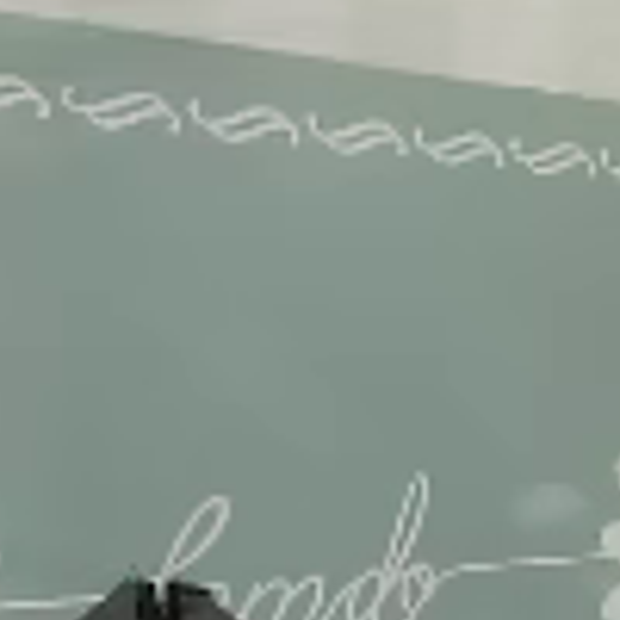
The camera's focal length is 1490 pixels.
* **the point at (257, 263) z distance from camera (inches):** 14.4
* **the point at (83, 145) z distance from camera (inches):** 13.3
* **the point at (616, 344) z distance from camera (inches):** 17.2
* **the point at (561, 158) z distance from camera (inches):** 16.8
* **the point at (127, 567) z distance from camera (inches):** 13.4
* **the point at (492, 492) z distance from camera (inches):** 16.1
